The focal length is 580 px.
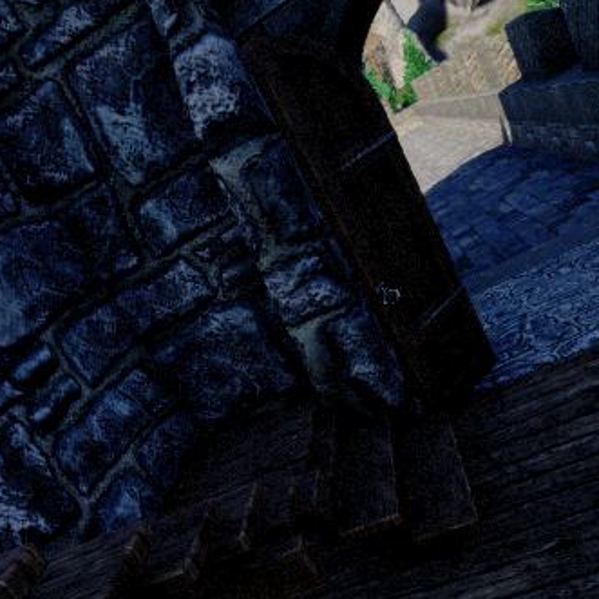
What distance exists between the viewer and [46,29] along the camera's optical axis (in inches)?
147

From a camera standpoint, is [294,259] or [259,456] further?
[294,259]

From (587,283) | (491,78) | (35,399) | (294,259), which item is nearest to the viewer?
(35,399)

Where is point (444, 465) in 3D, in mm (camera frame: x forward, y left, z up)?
(3292, -836, -983)

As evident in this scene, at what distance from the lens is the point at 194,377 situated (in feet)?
13.9

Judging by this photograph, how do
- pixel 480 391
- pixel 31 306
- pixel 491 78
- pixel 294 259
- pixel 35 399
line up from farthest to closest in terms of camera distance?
pixel 491 78
pixel 480 391
pixel 294 259
pixel 31 306
pixel 35 399

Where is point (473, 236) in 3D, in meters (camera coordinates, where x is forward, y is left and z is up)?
(8.12, -2.29, 0.75)

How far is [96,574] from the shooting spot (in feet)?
4.10

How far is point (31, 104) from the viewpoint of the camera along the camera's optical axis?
384cm

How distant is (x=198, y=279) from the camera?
13.4 feet

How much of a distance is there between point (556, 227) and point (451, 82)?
13165 millimetres

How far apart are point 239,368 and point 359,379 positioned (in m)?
0.91

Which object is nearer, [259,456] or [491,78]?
[259,456]

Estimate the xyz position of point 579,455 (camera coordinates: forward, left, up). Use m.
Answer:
(3.03, -1.47, -0.84)

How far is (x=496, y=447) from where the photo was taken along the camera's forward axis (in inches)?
136

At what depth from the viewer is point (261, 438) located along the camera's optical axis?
3.70 meters

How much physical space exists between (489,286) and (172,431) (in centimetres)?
350

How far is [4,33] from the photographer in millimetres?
3763

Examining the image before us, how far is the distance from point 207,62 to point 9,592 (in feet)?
10.3

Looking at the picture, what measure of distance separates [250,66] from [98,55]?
99 cm

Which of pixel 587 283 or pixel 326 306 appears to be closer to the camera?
pixel 326 306

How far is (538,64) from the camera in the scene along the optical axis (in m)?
9.96

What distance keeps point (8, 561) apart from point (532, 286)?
16.9 feet
